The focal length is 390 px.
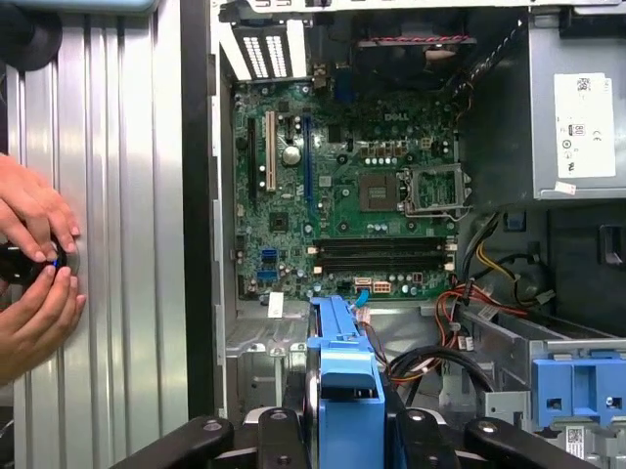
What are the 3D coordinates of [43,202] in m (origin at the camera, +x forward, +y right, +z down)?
(0.420, -0.296, -0.041)

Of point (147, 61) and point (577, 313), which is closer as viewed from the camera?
point (577, 313)

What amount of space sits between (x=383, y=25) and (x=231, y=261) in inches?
10.28

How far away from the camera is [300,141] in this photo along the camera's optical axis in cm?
42.9

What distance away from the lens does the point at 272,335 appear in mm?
340

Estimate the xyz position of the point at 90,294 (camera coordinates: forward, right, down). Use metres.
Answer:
(0.452, -0.262, 0.065)

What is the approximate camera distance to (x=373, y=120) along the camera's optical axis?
42.8 centimetres

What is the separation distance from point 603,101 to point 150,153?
0.440 metres

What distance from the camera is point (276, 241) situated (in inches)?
16.90

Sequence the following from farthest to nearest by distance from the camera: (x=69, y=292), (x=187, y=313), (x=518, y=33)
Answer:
1. (x=69, y=292)
2. (x=518, y=33)
3. (x=187, y=313)

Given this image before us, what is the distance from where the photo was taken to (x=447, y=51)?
30.3 centimetres

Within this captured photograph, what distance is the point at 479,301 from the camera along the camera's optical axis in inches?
15.29

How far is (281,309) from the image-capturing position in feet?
1.207

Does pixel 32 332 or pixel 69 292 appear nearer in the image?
pixel 32 332

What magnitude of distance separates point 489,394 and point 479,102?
0.268m

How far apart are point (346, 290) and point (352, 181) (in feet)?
0.395

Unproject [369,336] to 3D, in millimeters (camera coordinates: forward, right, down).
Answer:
(419, 61, 105)

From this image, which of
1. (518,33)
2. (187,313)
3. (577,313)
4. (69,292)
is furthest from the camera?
(69,292)

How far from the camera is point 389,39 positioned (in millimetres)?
283

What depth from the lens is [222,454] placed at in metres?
0.099

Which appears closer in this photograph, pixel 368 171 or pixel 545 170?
pixel 545 170

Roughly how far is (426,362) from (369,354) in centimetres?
29.0

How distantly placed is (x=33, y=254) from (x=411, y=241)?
39.8 centimetres
